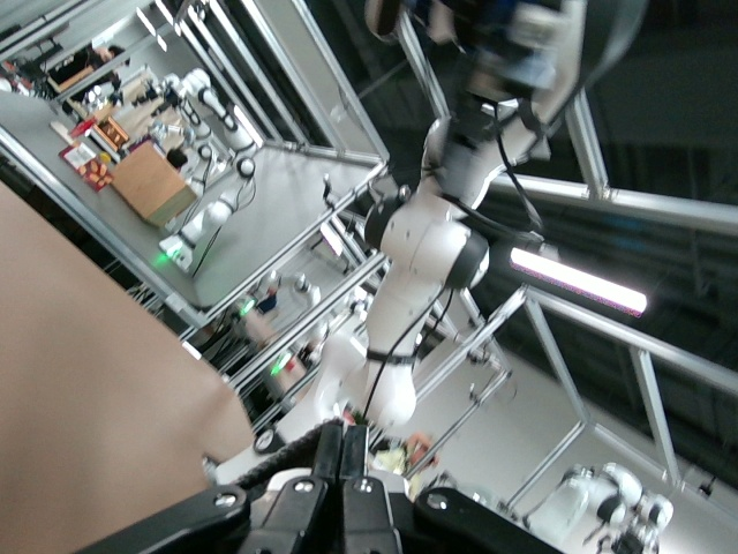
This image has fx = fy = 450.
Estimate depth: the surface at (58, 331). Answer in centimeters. 76.9 centimeters
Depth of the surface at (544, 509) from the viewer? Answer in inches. 64.3 inches
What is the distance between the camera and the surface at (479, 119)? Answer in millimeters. 548 millimeters
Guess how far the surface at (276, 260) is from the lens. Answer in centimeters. 209.4 centimeters
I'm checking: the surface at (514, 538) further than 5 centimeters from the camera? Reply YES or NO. YES
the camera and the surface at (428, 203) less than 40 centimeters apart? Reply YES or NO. NO
